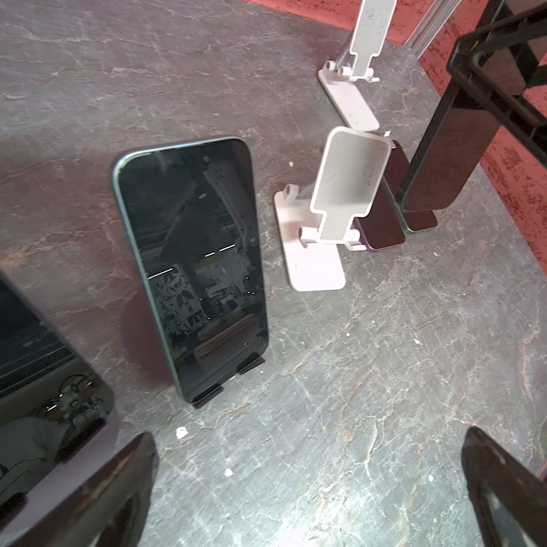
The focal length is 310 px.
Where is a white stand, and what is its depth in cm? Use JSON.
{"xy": [357, 147], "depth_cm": 25.1}
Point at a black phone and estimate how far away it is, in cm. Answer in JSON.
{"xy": [183, 188], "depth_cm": 14.7}
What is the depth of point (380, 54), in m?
0.604
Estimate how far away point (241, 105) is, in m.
0.375
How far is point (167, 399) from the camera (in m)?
0.223
